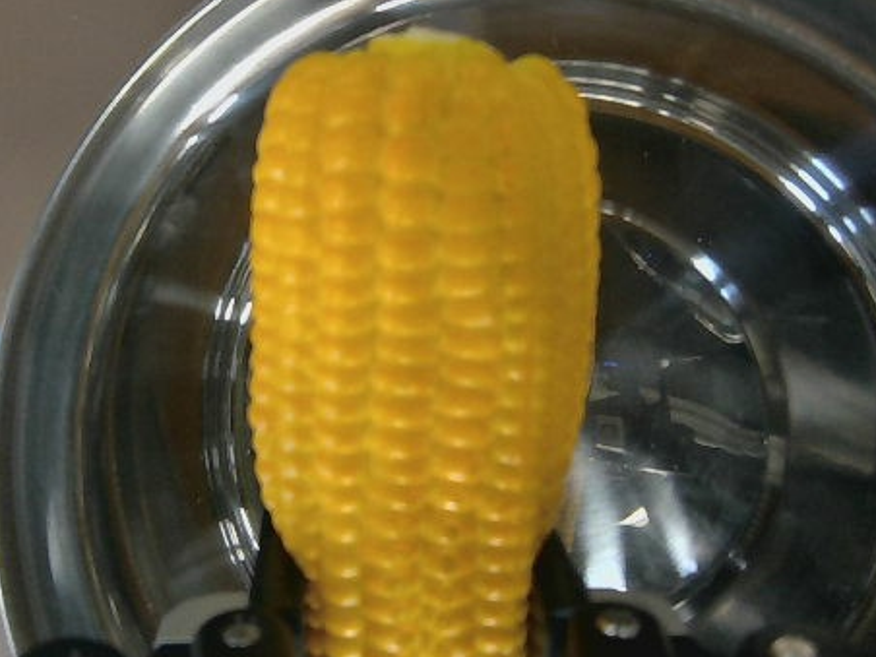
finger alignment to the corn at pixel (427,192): right 0.0 cm; up 6.7 cm
